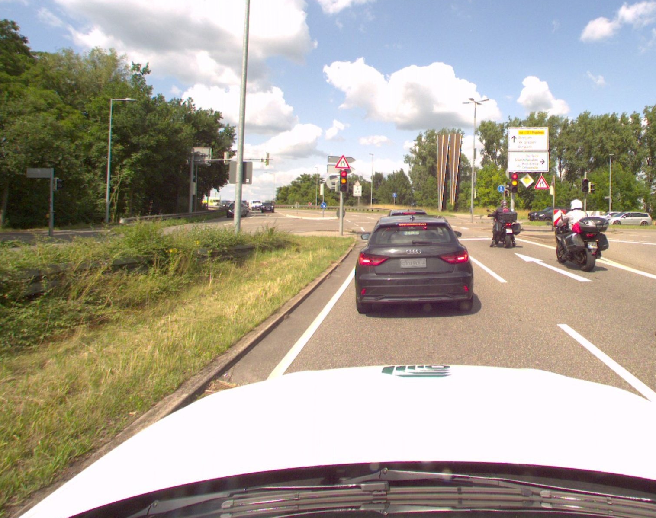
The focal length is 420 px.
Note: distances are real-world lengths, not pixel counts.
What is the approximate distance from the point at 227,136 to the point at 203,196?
51.4 feet

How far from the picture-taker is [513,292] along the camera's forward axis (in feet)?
22.9

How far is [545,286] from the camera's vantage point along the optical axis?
7.46 metres

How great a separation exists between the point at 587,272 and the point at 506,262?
237 centimetres

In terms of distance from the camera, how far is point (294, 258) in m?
11.6

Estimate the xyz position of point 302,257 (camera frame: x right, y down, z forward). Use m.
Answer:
(-0.58, -0.09, 11.96)

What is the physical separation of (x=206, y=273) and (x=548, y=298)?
598cm

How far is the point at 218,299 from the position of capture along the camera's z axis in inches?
268

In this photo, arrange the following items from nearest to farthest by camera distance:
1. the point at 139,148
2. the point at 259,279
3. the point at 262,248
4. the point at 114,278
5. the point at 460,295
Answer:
1. the point at 460,295
2. the point at 114,278
3. the point at 259,279
4. the point at 262,248
5. the point at 139,148

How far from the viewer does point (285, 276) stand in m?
8.72

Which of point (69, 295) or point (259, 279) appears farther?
point (259, 279)

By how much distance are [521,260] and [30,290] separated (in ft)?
33.0

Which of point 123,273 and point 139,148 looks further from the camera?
point 139,148

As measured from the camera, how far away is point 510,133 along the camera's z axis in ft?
70.0

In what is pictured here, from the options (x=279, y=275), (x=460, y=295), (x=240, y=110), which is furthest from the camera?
(x=240, y=110)

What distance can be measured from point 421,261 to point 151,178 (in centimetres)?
3841

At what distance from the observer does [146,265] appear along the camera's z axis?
7191mm

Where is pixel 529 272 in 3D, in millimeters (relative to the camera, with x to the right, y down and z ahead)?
(4570, 340, 8915)

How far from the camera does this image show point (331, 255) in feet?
41.0

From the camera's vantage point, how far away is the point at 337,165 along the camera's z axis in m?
22.3

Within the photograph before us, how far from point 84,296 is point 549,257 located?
10.6 metres

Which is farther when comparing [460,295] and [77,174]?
[77,174]

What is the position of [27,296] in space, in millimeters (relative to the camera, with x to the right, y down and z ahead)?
(-3026, 336, 5158)
